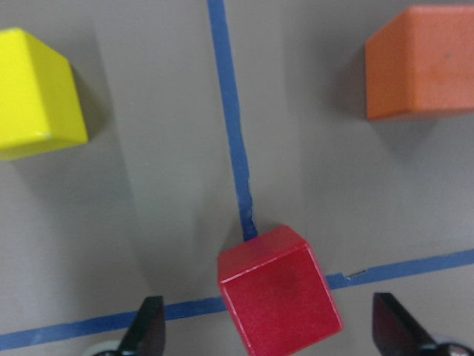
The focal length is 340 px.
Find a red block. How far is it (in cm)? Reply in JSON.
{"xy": [275, 292], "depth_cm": 19.2}
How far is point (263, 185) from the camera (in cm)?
23.5
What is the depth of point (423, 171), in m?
0.24
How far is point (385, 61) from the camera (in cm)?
20.7
